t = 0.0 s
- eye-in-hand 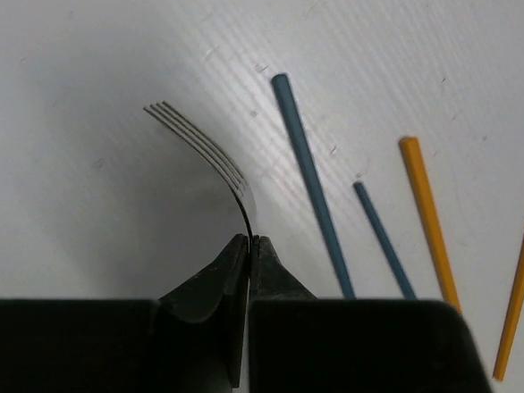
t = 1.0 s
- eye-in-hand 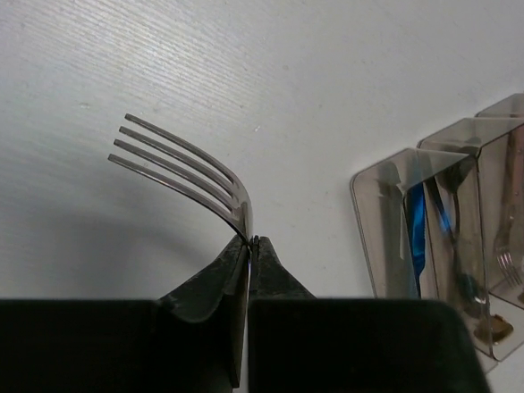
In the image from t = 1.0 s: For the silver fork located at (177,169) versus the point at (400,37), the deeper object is the point at (400,37).
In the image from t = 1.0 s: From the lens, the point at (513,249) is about 420 mm away.
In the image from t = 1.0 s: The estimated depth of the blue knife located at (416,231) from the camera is 337 mm.
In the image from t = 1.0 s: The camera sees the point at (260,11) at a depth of 237 mm.
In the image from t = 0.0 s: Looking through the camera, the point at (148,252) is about 165 mm away.
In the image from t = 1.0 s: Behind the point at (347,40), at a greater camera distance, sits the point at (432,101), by 49 mm.
